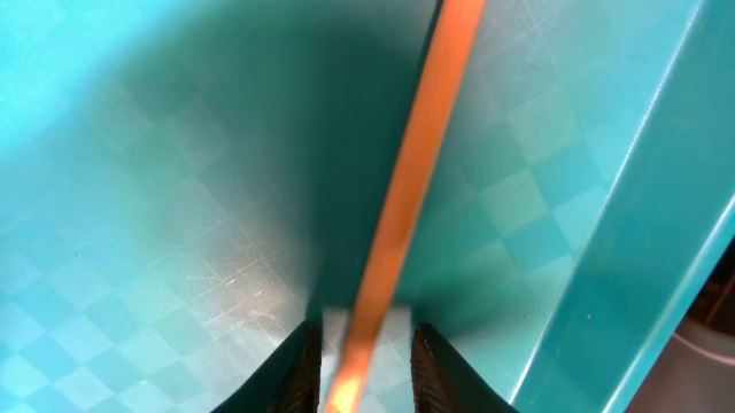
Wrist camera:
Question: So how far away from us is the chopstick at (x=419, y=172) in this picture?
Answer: The camera is separated from the chopstick at (x=419, y=172) by 3.2 inches.

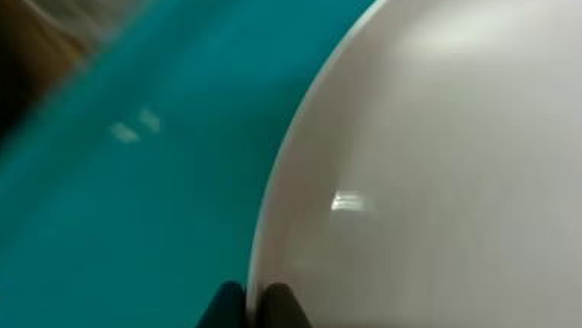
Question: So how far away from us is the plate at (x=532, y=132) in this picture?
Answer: The camera is separated from the plate at (x=532, y=132) by 4.2 inches.

